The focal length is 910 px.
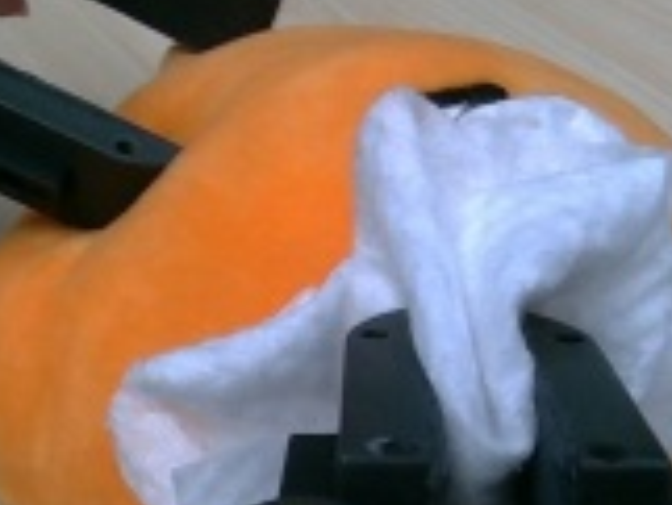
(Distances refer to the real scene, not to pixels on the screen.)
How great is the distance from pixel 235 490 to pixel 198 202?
0.134ft

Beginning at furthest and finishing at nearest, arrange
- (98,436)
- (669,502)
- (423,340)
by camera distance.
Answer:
(98,436) → (423,340) → (669,502)

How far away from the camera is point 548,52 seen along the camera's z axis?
318 mm

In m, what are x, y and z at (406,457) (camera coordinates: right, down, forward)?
(0.006, 0.016, 0.072)

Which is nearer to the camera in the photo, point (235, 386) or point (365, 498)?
point (365, 498)

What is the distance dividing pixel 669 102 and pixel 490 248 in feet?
0.73

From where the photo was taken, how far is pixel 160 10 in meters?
0.20

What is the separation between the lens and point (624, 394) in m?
0.08

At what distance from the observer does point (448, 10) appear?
34.1 cm

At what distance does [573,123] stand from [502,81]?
26 mm

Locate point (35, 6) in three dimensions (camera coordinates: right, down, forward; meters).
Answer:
(-0.115, -0.094, 0.359)

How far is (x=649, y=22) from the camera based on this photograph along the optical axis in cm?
32.8

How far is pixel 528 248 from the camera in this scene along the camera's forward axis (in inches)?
3.76

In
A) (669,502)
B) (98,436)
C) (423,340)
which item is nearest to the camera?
(669,502)

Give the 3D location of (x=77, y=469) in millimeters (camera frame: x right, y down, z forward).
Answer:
(-34, 28, 117)

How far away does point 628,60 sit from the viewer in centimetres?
31.1

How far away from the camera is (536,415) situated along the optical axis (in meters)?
0.08

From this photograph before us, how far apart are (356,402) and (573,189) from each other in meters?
0.04

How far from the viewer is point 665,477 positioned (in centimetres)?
6.9

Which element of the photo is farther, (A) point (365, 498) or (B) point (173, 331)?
(B) point (173, 331)

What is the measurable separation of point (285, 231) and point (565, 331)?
0.04 m
